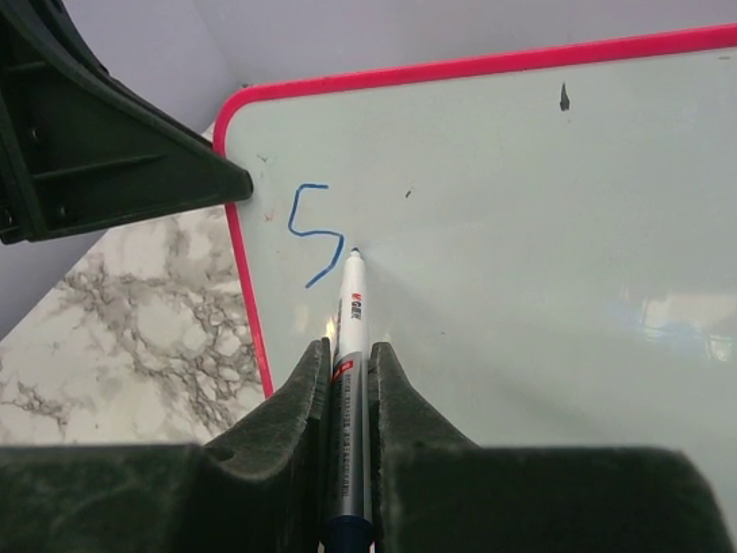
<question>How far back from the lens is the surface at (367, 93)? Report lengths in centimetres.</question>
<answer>19.3 centimetres.</answer>
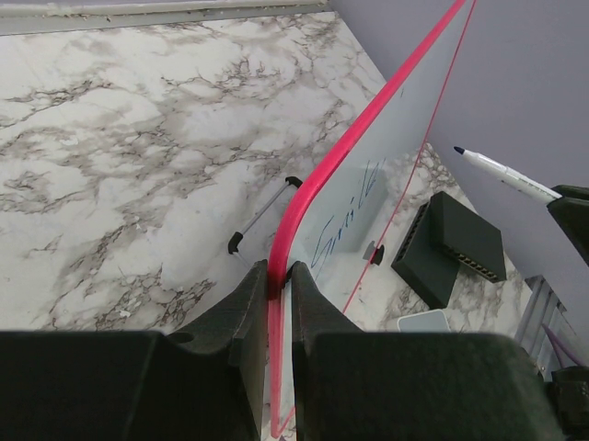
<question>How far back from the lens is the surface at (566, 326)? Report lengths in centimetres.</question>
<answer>74.3 centimetres.</answer>
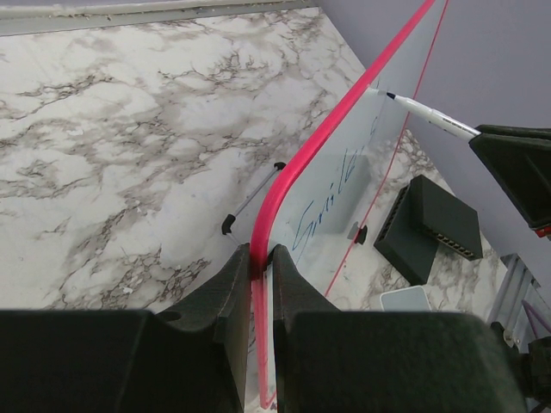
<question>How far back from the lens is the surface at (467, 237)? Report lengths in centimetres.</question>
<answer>58.6 centimetres.</answer>
